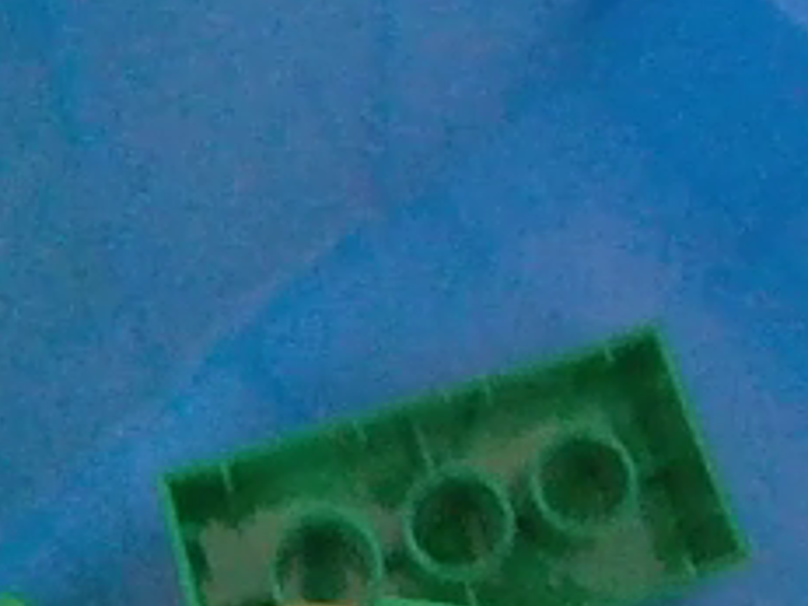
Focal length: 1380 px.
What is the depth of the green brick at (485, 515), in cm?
16.3
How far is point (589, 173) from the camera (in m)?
0.208
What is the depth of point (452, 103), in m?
0.188
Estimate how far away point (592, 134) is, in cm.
21.1
